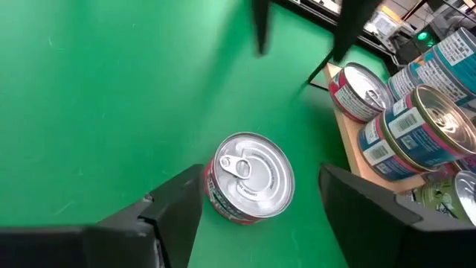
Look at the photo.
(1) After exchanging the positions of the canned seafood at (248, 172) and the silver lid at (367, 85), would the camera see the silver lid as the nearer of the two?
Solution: yes
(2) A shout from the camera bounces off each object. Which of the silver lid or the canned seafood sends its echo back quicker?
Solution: the canned seafood
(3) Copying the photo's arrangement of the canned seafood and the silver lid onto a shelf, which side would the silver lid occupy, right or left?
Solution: right
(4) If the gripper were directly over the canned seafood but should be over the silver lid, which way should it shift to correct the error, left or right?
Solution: right
